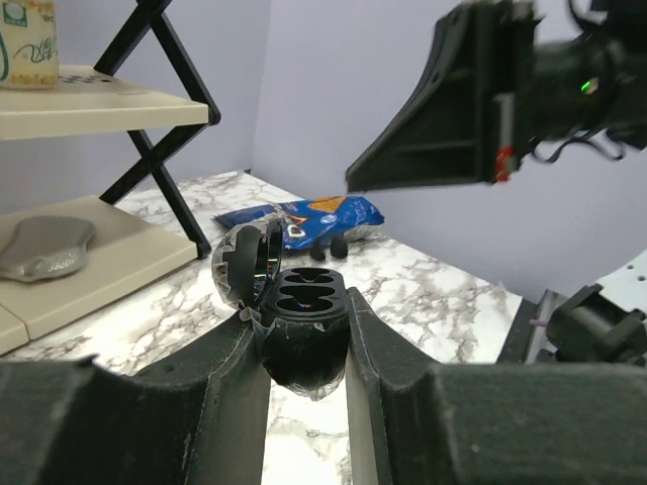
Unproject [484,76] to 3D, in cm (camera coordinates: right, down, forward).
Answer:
(8.9, -9.6, 21.9)

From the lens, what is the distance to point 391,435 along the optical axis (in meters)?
0.054

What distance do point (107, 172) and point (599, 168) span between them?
82.4 cm

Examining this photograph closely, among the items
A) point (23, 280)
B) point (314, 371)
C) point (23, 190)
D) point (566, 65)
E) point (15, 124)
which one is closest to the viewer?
point (314, 371)

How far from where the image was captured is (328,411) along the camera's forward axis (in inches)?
16.02

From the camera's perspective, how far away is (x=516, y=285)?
29.84 inches

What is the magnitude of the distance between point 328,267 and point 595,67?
490mm

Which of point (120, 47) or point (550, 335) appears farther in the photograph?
point (120, 47)

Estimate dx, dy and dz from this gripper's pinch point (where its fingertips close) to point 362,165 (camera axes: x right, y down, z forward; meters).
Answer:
(0.029, -0.070, 0.098)

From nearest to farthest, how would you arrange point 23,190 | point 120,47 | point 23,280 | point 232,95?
point 23,280
point 120,47
point 23,190
point 232,95

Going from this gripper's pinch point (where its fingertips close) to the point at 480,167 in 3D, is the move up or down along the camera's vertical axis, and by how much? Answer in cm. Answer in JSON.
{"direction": "up", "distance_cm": 6.7}

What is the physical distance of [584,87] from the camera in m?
0.222

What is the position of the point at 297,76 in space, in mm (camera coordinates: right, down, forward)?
(-64, -385, 888)

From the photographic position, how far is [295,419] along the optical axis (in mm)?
390

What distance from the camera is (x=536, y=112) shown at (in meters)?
0.226

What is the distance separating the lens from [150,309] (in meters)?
0.487

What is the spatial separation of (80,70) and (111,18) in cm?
11.8

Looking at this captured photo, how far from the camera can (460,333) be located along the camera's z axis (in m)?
0.574

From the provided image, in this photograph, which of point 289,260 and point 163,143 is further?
point 289,260

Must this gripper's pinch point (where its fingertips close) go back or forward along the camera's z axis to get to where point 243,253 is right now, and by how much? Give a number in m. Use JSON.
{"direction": "back", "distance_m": 0.043}

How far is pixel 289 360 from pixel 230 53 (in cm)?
88.5

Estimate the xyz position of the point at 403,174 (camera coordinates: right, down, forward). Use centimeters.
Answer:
(4.8, -4.6, 24.7)

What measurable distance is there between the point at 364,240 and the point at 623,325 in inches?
18.28

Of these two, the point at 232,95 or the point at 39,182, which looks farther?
the point at 232,95

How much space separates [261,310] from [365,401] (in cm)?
5.5

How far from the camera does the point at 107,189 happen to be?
27.72 inches

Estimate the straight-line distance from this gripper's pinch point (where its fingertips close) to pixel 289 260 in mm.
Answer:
514
